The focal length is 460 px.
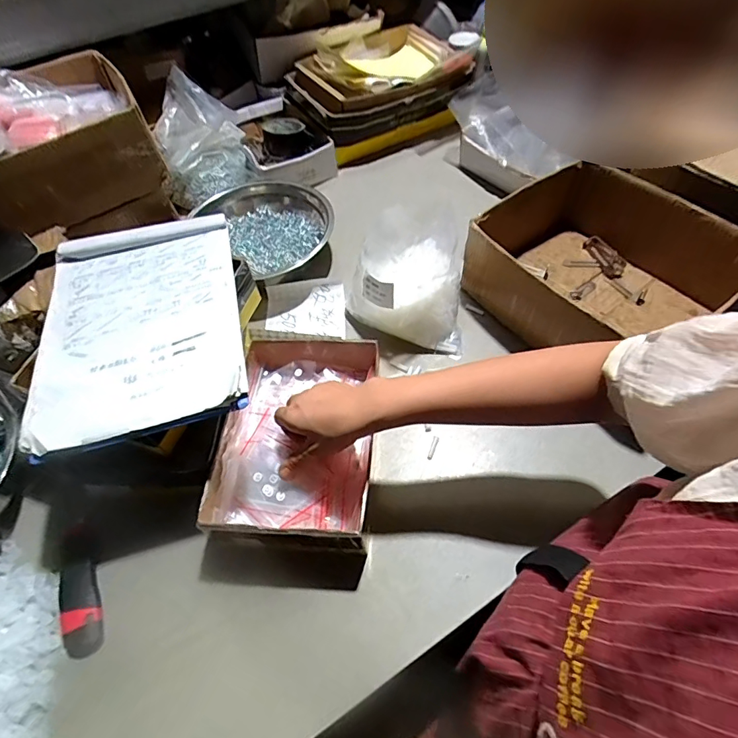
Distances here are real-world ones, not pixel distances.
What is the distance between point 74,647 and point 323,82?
97.8cm

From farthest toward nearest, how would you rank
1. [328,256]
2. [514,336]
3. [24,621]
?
[328,256], [514,336], [24,621]

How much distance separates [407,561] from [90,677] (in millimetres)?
339

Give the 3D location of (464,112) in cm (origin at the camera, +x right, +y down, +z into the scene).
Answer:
(19.8, -53.1, 94.3)

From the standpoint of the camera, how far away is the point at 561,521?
1.666ft

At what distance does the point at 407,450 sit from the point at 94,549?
1.246ft

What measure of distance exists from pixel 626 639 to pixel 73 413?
485mm

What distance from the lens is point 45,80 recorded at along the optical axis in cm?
73.0

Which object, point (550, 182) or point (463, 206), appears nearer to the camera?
point (550, 182)

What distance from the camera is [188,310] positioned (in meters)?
0.519

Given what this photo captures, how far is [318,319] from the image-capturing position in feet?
2.329

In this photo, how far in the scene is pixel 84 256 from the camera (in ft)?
1.911

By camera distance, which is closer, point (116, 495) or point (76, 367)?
point (76, 367)

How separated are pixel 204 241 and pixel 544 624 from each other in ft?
1.780

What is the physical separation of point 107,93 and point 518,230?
71.3cm

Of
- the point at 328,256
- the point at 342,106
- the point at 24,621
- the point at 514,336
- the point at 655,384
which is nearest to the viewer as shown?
the point at 655,384

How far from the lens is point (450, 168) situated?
933 millimetres

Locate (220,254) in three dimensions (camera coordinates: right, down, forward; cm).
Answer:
(-18.2, -14.1, 55.9)

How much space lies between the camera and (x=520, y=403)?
16.42 inches

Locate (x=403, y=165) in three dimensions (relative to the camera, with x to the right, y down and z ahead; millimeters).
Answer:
(72, -432, 968)

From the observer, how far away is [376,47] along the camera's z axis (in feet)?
3.307

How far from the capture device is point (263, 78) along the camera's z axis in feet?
3.182

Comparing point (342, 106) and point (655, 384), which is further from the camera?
point (342, 106)
